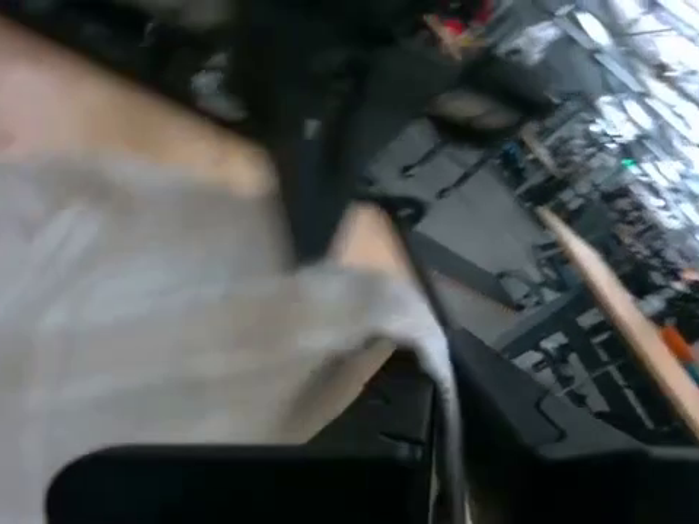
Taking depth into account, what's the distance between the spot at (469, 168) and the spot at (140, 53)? approximately 13.8 ft
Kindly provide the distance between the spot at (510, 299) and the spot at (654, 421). approximately 5.5 ft
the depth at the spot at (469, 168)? approximately 14.4 ft
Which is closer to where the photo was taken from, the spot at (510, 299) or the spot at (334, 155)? the spot at (334, 155)
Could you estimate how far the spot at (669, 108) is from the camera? approximately 12.7 ft
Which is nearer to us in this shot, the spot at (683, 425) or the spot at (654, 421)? the spot at (683, 425)
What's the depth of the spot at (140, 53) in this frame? approximately 1.6 ft
